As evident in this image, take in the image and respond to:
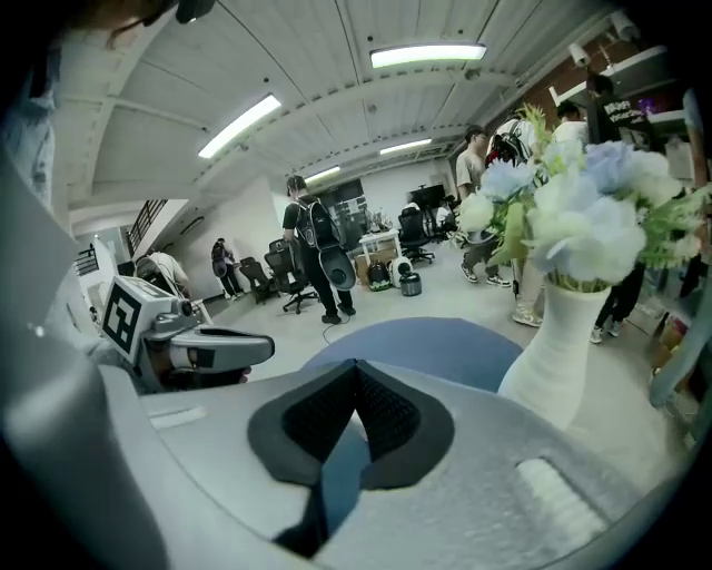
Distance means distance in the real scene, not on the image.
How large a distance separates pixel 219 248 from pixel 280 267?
2.445 m

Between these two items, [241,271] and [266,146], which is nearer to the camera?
[266,146]

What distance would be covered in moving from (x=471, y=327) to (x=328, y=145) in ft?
13.459

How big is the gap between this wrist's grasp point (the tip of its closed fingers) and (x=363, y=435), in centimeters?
19.1

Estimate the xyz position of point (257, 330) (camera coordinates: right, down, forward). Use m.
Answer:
(-1.462, 0.700, 2.247)

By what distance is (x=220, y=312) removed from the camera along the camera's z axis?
9.046 feet

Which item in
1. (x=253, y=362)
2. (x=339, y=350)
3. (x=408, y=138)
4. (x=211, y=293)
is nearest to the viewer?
(x=253, y=362)

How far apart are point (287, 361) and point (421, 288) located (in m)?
1.691

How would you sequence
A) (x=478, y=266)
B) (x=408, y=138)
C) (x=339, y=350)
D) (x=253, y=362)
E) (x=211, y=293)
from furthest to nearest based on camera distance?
1. (x=211, y=293)
2. (x=408, y=138)
3. (x=478, y=266)
4. (x=339, y=350)
5. (x=253, y=362)

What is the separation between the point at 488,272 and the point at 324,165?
4162 millimetres

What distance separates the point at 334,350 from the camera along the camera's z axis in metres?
0.423

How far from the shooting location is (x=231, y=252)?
11.691 ft

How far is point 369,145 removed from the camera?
3.371m

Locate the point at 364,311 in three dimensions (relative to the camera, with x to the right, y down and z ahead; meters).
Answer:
(0.098, 0.338, 1.997)

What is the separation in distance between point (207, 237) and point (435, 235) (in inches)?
260.70

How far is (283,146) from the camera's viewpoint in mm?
2492

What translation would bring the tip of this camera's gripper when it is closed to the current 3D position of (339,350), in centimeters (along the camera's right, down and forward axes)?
(-3.5, 12.2, 31.3)

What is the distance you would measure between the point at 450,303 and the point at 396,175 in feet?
14.302

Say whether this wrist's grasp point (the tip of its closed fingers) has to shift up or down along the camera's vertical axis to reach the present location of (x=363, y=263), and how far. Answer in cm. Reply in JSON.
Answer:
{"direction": "up", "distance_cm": 36.9}

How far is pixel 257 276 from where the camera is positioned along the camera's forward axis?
3333 millimetres

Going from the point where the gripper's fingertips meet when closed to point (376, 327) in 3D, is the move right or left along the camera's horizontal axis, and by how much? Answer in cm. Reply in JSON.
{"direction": "right", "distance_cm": 6.5}

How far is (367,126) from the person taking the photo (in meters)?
2.578

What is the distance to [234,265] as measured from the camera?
357.0cm

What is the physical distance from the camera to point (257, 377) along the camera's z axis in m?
1.281

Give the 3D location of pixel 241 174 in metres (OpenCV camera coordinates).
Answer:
(-2.447, -2.333, 2.837)

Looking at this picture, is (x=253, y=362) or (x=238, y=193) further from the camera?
(x=238, y=193)

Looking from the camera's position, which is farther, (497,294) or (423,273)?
(423,273)
